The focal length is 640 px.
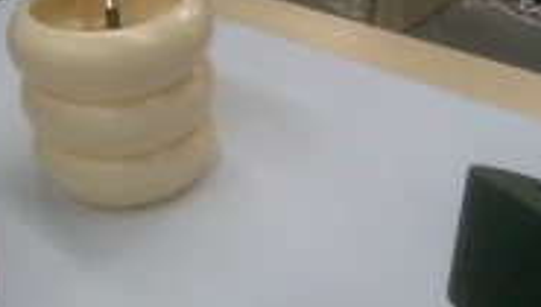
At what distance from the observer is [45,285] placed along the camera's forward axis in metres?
0.28

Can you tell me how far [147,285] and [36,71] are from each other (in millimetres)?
111

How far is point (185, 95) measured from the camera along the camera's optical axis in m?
0.30

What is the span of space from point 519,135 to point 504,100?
0.255ft

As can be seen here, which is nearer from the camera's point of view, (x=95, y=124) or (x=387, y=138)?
(x=95, y=124)

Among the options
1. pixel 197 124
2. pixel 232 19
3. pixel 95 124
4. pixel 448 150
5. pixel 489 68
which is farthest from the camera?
pixel 232 19

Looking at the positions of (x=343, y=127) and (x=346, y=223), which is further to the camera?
(x=343, y=127)

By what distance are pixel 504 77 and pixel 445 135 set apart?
0.13 metres

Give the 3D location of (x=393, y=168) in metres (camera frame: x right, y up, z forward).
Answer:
(0.064, -0.008, 0.363)

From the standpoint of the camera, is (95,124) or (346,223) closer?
(95,124)

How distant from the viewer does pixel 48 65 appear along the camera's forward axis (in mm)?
274

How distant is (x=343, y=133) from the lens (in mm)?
388

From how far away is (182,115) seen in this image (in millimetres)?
307

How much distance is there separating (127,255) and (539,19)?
7.093 ft

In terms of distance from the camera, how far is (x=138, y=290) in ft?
0.92

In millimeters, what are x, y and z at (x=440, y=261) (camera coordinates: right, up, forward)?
(75, -49, 306)

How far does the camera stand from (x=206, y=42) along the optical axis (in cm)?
30.1

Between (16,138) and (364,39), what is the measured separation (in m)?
0.30

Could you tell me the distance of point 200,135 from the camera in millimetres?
329

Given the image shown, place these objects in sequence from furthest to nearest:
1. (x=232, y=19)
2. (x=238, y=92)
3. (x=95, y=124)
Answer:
1. (x=232, y=19)
2. (x=238, y=92)
3. (x=95, y=124)

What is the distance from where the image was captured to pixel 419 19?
6.957ft

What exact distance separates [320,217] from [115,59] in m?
0.13

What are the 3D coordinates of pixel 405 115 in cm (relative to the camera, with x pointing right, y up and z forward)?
(7.9, 2.3, 40.5)
